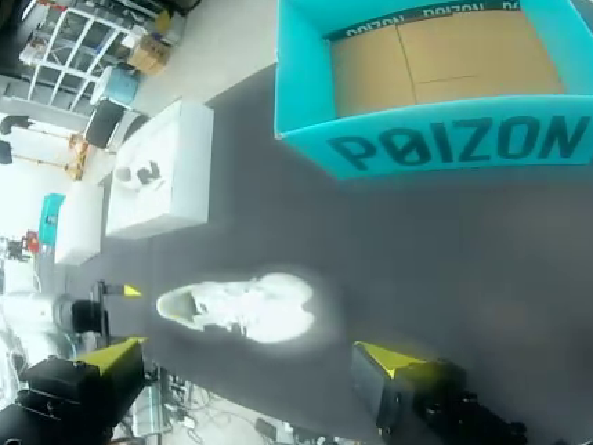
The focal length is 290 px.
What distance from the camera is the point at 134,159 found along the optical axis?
0.70m

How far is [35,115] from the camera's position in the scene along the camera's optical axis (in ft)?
9.99

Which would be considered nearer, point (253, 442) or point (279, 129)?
point (279, 129)

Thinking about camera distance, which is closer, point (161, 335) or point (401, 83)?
point (401, 83)

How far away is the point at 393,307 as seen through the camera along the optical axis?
36.8 cm

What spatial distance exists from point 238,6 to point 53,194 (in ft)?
7.36

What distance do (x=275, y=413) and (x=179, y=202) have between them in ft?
1.47

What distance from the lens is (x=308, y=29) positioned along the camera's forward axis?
1.398 feet

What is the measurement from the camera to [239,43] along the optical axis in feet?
6.46

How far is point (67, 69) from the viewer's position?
8.567 feet

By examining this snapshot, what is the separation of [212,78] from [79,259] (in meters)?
1.72

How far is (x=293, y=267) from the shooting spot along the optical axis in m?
0.47

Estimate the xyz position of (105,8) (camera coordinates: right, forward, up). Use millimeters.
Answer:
(-1941, 2046, 2434)

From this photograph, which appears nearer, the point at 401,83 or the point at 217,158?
the point at 401,83

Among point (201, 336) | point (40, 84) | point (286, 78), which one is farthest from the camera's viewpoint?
point (40, 84)

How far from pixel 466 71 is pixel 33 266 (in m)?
4.64

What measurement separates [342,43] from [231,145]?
0.32 metres

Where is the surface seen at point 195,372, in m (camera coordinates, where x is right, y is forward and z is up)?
(-0.216, 0.561, -0.335)

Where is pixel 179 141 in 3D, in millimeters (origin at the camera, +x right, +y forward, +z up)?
(-245, 571, 176)

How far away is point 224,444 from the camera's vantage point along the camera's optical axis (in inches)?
55.23

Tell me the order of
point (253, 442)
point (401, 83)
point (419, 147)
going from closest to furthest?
point (419, 147)
point (401, 83)
point (253, 442)

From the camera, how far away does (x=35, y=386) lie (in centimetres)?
4.9

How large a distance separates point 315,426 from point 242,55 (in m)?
2.23
